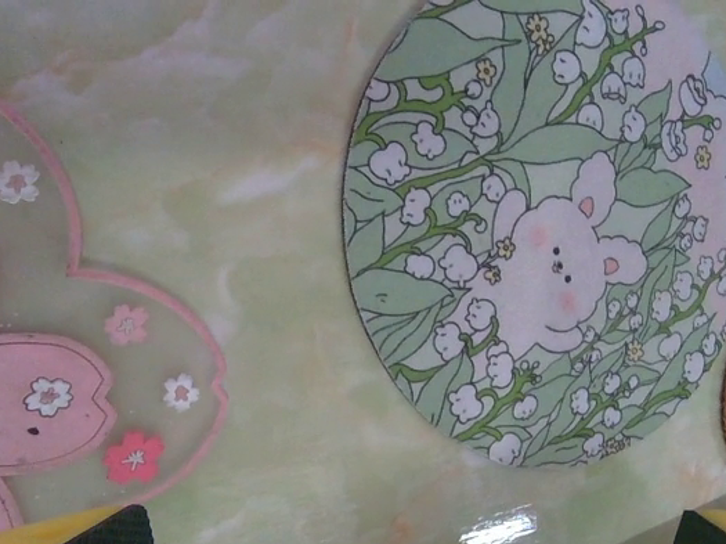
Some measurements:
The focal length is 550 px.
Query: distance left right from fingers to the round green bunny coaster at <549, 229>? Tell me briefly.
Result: About 4.8 cm to the right.
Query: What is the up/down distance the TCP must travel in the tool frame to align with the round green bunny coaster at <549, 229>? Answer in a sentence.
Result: Shift 1.1 cm up to line up.
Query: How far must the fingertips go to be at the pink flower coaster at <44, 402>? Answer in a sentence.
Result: I estimate 10.3 cm.
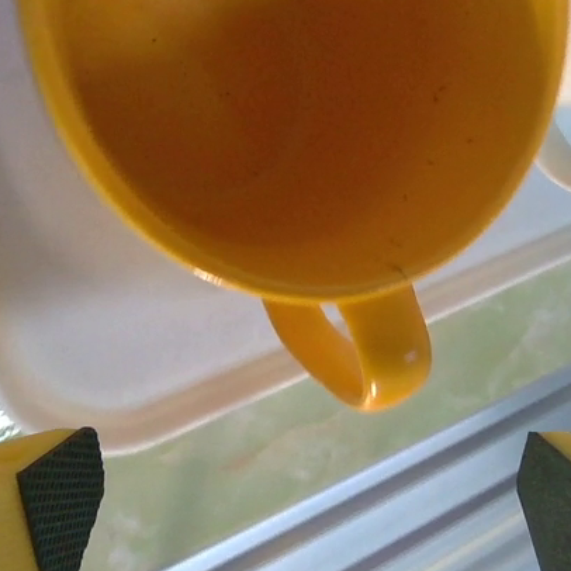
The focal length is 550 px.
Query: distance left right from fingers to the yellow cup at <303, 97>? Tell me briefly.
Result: About 0.3 cm to the left.
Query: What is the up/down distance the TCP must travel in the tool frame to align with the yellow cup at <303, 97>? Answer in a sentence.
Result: Shift 3.3 cm up to line up.
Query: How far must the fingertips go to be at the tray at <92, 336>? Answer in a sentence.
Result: I estimate 8.9 cm.
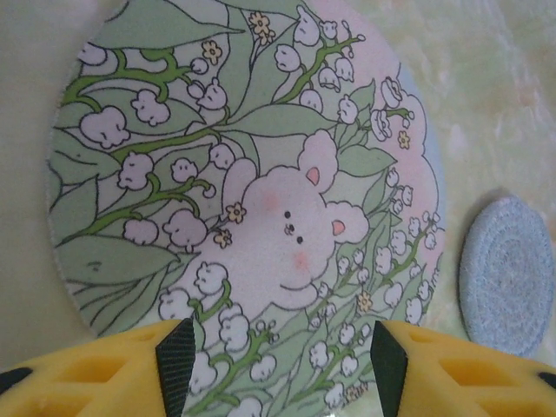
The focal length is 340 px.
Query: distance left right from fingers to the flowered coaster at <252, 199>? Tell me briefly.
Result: About 1.1 cm to the left.
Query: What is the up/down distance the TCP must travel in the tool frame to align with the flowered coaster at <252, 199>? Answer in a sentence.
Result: Shift 1.4 cm up to line up.
